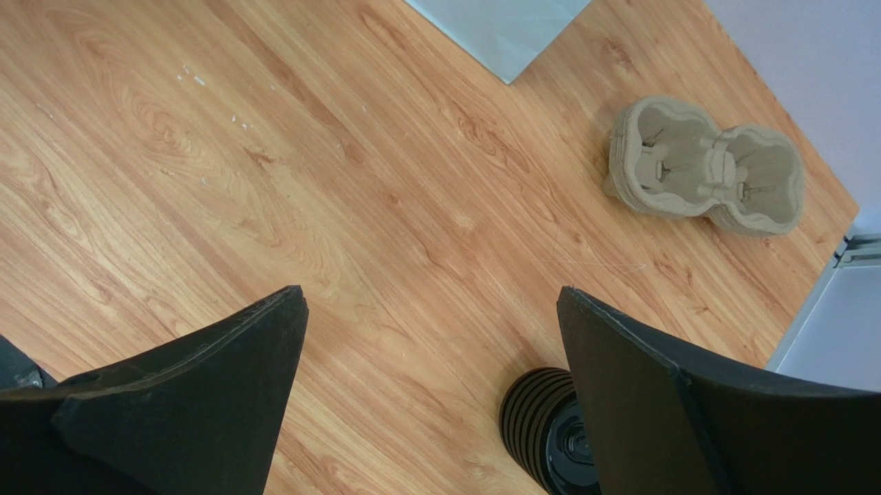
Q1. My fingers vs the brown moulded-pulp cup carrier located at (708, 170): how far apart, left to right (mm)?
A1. My estimate is 253 mm to the right.

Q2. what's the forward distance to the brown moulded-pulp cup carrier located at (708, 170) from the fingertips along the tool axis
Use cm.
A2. 23.2 cm forward.

